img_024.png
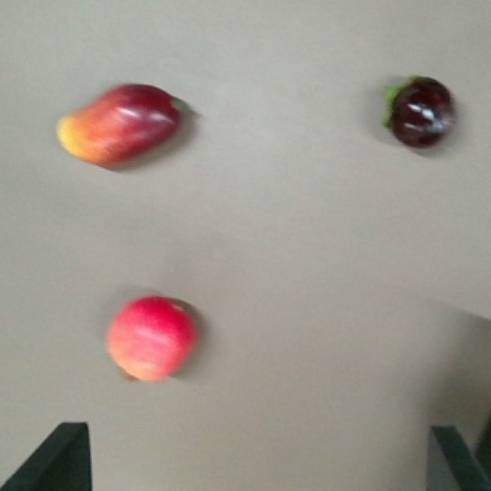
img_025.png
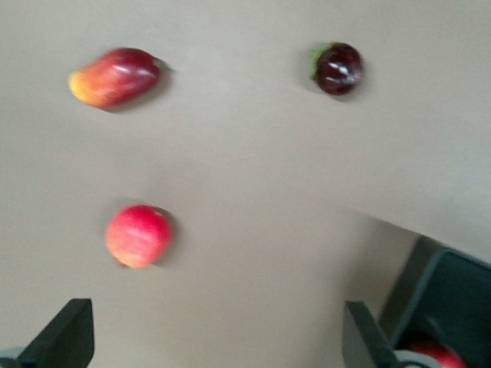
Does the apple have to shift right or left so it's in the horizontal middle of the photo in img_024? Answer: Right.
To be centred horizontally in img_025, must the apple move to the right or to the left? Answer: Right.
